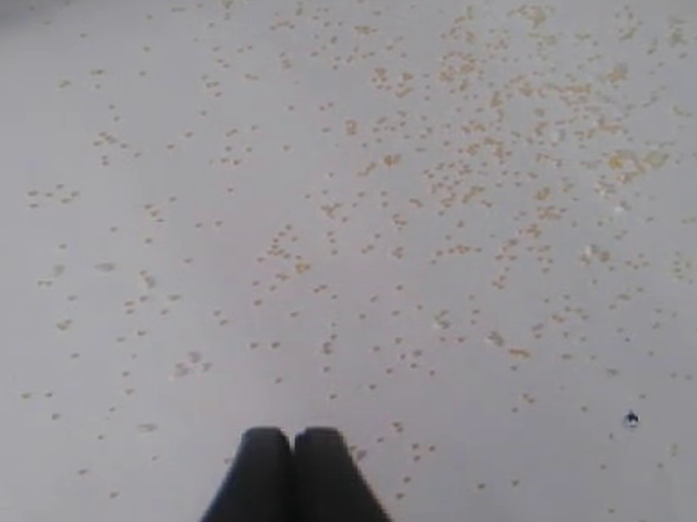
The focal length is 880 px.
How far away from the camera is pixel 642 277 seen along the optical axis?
0.325m

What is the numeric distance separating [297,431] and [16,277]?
0.345ft

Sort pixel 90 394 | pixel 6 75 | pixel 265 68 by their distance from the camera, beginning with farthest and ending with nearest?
1. pixel 265 68
2. pixel 6 75
3. pixel 90 394

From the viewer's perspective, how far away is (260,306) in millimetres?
296

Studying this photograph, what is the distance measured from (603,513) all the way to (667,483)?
2.5 cm

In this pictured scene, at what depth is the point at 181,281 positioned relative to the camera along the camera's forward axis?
29.4cm

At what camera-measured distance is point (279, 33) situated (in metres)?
0.327

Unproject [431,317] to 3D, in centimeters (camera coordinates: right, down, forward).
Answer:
(2.8, 1.9, 30.6)

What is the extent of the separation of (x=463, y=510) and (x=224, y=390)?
8.6cm

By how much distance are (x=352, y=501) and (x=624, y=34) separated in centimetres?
30.4

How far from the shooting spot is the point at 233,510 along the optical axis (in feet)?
0.300

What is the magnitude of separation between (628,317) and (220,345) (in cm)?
14.3

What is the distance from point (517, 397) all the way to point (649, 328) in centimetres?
5.6

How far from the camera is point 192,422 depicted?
28.0 centimetres

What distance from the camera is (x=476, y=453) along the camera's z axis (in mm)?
293

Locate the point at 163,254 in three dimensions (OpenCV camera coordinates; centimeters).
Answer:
(-6.3, -0.2, 29.5)

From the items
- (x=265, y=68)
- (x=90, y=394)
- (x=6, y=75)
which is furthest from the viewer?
(x=265, y=68)

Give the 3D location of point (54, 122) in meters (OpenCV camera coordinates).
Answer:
(-0.103, -0.048, 0.301)

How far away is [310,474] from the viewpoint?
0.100 meters

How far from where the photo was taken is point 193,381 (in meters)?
0.284

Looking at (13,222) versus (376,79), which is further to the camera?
(376,79)

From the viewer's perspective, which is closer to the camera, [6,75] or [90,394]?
[90,394]
